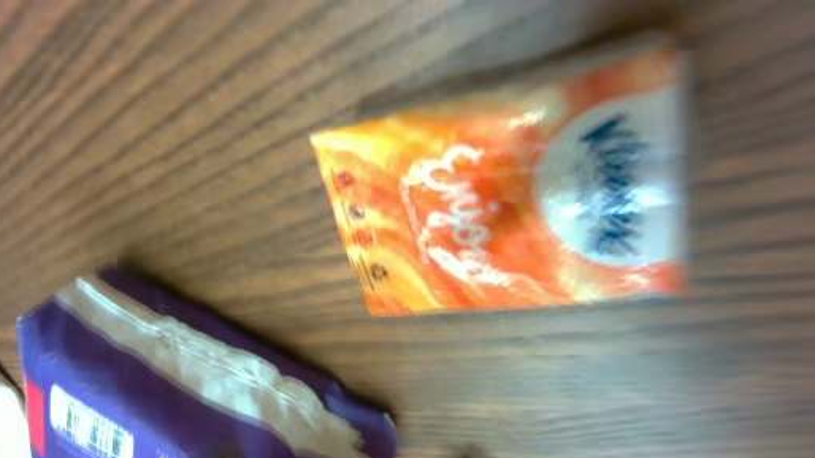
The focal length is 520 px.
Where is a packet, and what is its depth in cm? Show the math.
Pixel: (506, 190)
Opposite edges: (348, 256), (680, 159)
Span in pixels = sqrt((680 - 348)**2 + (256 - 159)**2) = 346 px
Actual span ~ 7.3 cm
Depth = focal length * actual span / span in pixels = 520 * 7.3 / 346 = 11.0 cm
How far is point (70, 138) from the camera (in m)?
0.186
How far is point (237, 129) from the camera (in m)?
0.159
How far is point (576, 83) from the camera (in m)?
0.094
